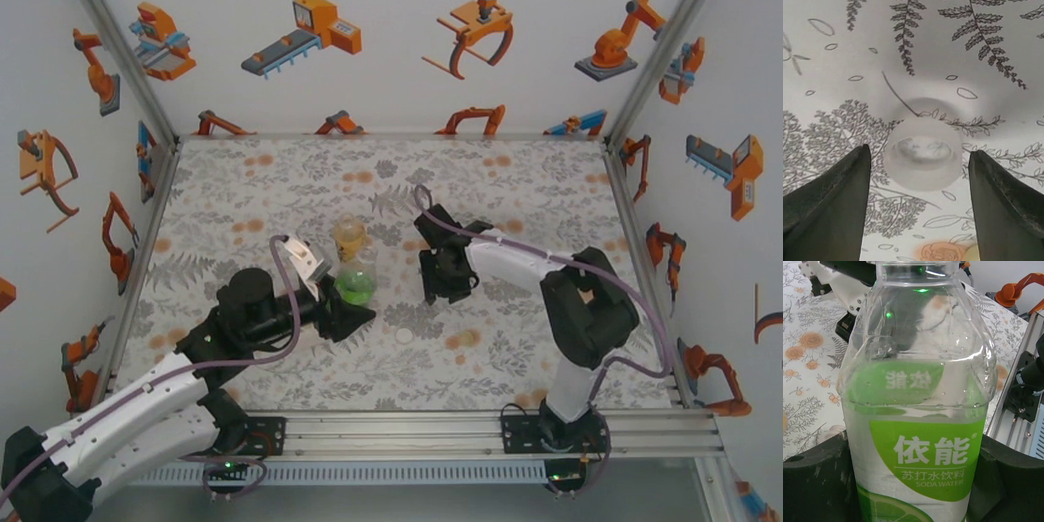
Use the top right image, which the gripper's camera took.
quick q: the spot at pixel (863, 208) farther from cam than the translucent white cap @ (924, 146)?
Options: Yes | No
No

quick q: the spot at pixel (942, 162) farther from cam than the spot at pixel (1034, 248)?
Options: No | Yes
Yes

quick q: the spot at pixel (981, 194) farther from cam than the spot at pixel (1028, 171)?
Options: No | Yes
No

quick q: the spot at pixel (836, 256) farther from cam than the spot at pixel (945, 40)?
Options: Yes | No
No

